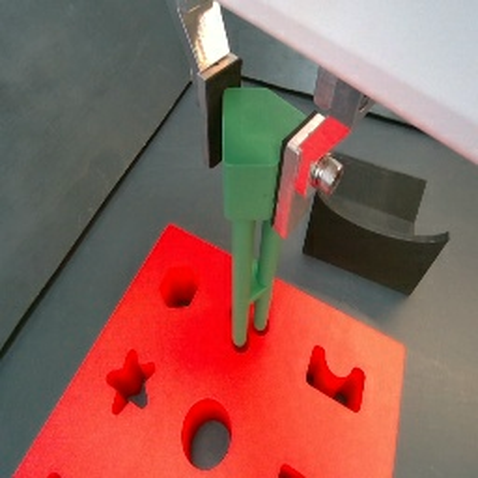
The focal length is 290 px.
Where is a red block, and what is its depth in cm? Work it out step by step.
Position in the image: (318, 394)
Edges: (90, 351), (404, 351)
Size in the image = 404 - 90 = 314 px
Real size ≈ 25.1 cm
Depth = focal length × real size / size in the image = 290 × 25.1 / 314 = 23.2 cm
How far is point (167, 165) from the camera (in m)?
0.41
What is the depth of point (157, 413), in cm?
21.2
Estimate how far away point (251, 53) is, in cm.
53.8
